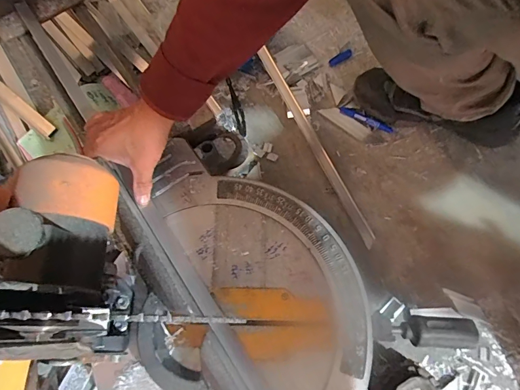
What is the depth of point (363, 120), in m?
0.667
